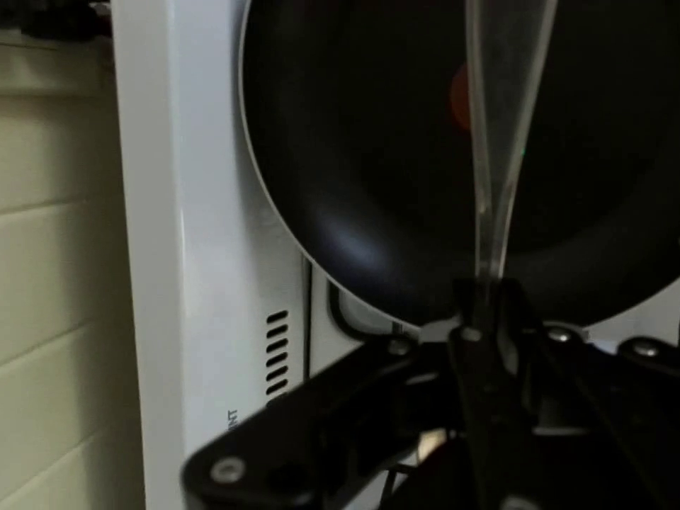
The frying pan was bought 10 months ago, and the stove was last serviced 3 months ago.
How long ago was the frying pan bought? The frying pan was bought 10 months ago.
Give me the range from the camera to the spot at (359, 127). 310 millimetres
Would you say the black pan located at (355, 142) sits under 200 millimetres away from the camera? no
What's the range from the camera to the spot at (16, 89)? 283 millimetres
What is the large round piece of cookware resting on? A white stove.
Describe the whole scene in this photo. A black gripper holds a clear, see-through utensil over a dark frying pan with a red spot in its middle. The pan sits on a white stove with a row of dark vent slots. A pale, cream-colored surface with horizontal lines is visible along the left side.
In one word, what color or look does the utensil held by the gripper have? Clear
